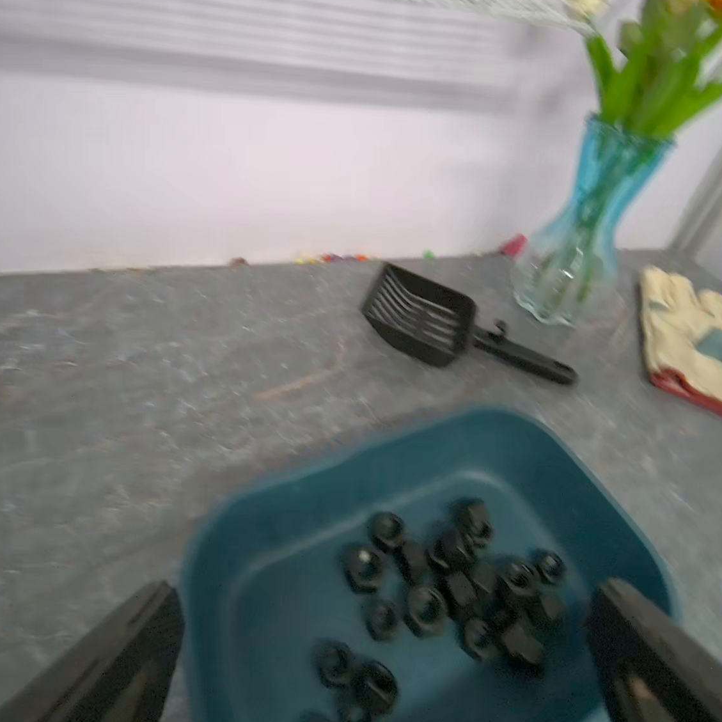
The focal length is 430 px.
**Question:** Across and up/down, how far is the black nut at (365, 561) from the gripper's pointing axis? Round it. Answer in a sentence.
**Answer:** The sideways and vertical offset from the gripper's axis to the black nut at (365, 561) is 1 cm left and 15 cm down.

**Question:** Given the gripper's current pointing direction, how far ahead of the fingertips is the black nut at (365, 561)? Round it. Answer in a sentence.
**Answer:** The remaining forward travel before the fingers are even with the black nut at (365, 561) is 13 cm.

